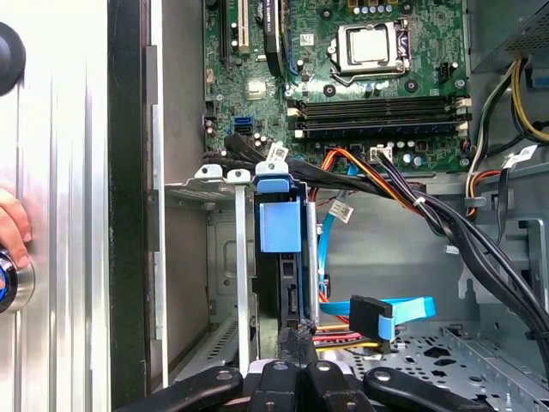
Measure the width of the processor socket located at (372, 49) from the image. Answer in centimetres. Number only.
4.9

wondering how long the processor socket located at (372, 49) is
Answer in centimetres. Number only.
7.4

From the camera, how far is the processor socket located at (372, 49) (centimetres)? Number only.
31.2

